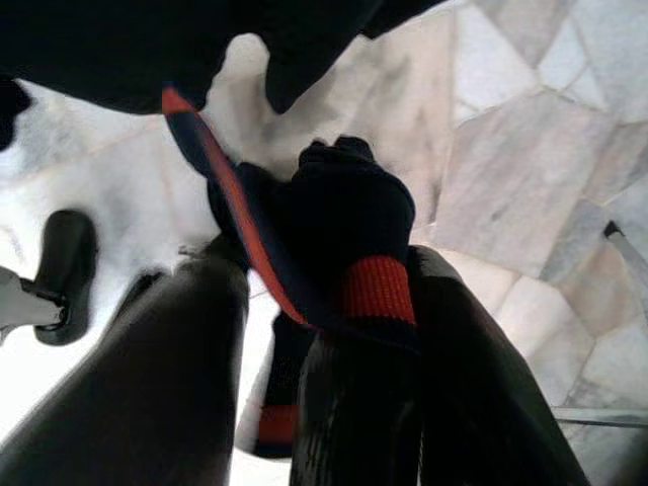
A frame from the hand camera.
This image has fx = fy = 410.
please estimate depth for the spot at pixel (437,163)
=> roughly 26.5 inches
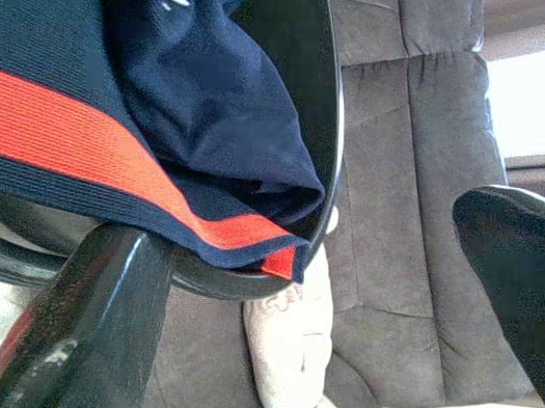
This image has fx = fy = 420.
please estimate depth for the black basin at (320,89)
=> roughly 13.4 inches
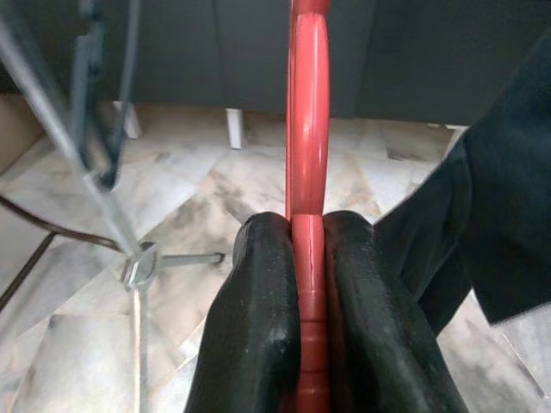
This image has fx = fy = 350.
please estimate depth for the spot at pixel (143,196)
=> roughly 42.1 inches
